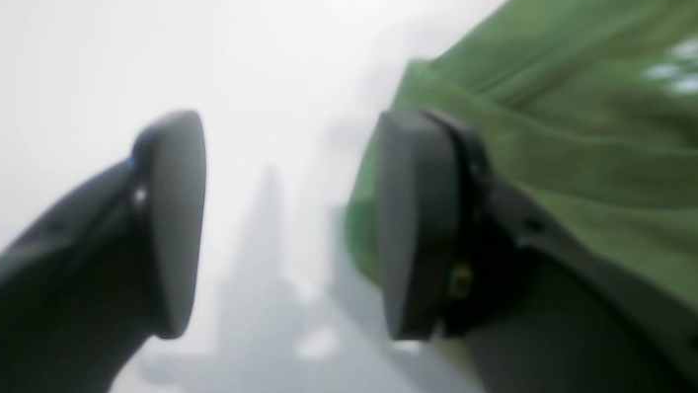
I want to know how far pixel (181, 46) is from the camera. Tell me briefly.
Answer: Estimated at 18.4 cm.
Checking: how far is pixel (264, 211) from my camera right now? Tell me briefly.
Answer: Somewhere near 19.9 cm.
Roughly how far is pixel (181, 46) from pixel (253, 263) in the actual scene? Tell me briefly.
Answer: Around 8.5 cm.
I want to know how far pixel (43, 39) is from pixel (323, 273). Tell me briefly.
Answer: About 13.6 cm.
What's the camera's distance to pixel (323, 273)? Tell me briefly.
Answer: It's roughly 20.5 cm from the lens.
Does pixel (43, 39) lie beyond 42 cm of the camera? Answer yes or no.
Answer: no
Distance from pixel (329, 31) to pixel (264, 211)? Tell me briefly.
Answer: Estimated: 6.9 cm.
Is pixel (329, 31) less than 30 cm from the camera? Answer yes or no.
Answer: yes
